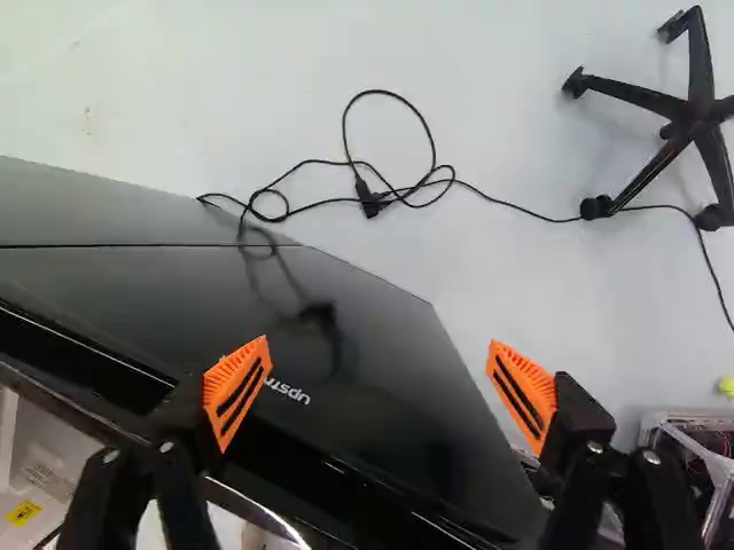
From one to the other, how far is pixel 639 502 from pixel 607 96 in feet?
3.786

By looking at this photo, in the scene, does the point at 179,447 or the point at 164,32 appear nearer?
the point at 179,447

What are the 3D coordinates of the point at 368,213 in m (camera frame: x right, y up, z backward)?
(-0.029, 0.239, -0.899)

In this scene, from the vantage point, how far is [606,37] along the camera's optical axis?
79.5 cm

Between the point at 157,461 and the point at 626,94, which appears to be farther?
the point at 626,94

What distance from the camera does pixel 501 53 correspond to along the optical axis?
822 mm

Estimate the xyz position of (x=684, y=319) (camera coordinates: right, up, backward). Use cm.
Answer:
(102.2, -10.8, -88.6)

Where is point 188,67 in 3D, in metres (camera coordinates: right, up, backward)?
(-0.630, 0.733, -0.890)

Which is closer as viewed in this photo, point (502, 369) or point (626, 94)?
point (502, 369)

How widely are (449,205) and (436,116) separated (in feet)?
0.918

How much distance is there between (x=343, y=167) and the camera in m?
0.900

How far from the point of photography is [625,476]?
0.099 meters

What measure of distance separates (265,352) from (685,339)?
132.5cm

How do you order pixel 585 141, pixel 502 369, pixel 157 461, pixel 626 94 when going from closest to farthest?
1. pixel 157 461
2. pixel 502 369
3. pixel 626 94
4. pixel 585 141

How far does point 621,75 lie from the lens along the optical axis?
2.648 feet

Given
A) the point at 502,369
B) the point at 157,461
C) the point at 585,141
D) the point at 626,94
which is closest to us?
the point at 157,461

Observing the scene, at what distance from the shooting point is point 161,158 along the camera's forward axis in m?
0.940

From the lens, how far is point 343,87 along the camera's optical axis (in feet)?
2.844

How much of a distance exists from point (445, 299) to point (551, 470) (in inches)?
32.59

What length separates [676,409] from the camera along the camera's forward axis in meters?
0.911

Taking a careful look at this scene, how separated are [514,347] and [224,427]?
977 millimetres

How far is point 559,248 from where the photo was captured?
2.913ft

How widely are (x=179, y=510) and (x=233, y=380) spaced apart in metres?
0.058
